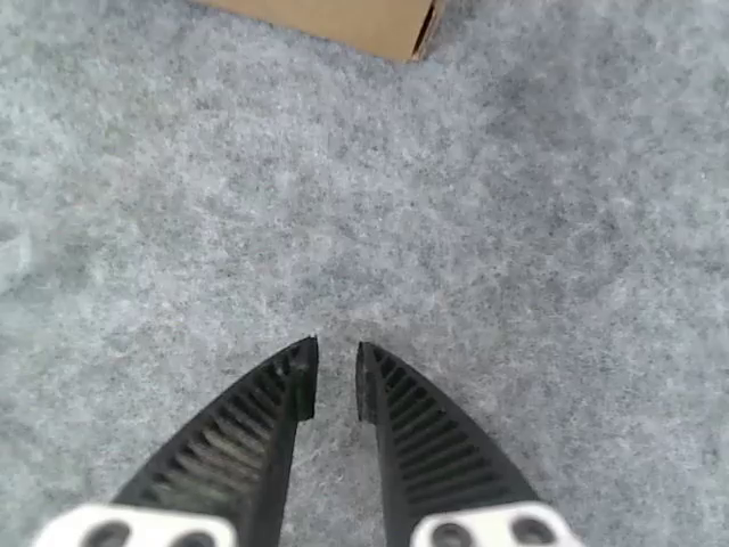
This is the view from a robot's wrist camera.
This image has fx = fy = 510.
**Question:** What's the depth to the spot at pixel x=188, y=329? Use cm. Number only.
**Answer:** 13.5

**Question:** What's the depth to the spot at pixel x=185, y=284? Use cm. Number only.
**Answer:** 13.6

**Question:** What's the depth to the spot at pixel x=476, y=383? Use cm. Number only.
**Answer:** 14.1

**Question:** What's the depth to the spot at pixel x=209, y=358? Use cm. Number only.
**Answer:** 13.5

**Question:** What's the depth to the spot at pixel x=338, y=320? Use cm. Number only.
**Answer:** 13.8

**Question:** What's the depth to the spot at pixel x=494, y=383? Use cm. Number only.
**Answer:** 14.1

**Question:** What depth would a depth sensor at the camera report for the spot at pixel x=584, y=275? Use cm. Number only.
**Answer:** 14.6

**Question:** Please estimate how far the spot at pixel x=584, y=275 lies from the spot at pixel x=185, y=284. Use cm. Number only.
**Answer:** 11.0

